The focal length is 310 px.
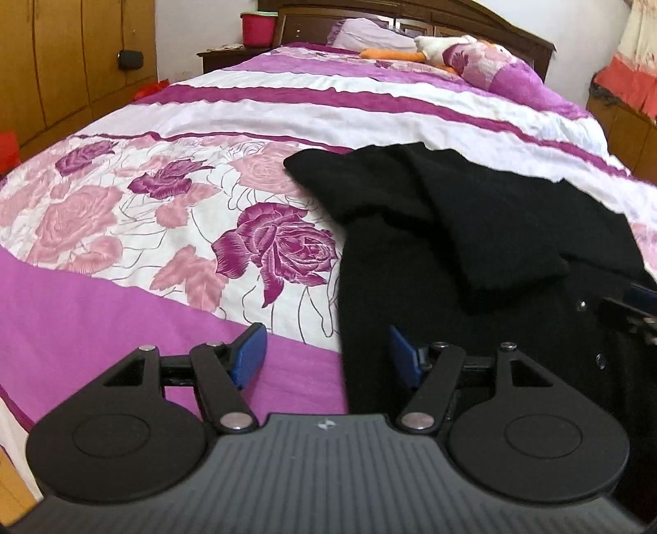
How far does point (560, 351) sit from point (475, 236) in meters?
0.112

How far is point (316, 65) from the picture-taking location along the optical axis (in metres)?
1.038

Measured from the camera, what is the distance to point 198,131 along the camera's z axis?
1.312 ft

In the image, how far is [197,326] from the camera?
0.175m

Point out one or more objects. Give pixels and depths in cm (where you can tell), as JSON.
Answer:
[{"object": "wardrobe", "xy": [62, 62]}, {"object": "bedspread", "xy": [173, 230], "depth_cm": 23.1}]

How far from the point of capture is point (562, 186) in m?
0.368

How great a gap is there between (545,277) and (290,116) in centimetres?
40.8

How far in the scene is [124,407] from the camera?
0.055m

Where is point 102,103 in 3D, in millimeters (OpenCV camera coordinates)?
(-1565, -1065, 1494)

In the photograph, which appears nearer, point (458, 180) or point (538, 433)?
point (538, 433)

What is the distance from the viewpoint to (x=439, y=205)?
24.1cm

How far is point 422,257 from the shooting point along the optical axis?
0.220 m

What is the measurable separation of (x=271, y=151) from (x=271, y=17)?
1.904 metres

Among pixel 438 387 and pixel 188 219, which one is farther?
pixel 188 219

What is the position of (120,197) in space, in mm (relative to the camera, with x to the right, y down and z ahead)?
(-217, -63, 263)

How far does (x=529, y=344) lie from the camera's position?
0.554ft

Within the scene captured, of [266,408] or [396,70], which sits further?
[396,70]

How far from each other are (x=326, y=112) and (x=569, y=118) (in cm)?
92.2
